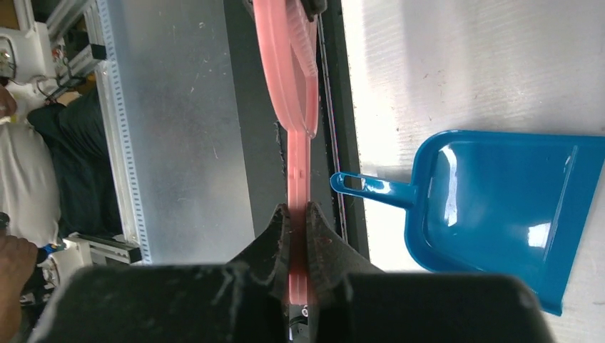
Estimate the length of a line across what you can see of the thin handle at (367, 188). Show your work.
Actual size ≈ 7.8 cm
Edge pixels: (330, 181), (417, 198)
Size in the image = sqrt((417 - 330)^2 + (198 - 181)^2) = 89 px
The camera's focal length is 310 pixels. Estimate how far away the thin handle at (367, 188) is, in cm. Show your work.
Depth = focal length * actual size / size in the image = 310 * 7.8 / 89 = 27.2 cm
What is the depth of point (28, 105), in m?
0.902
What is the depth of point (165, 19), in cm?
47.0
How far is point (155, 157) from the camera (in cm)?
55.0
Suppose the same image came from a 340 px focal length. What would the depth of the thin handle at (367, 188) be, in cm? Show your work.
Depth = focal length * actual size / size in the image = 340 * 7.8 / 89 = 29.8 cm
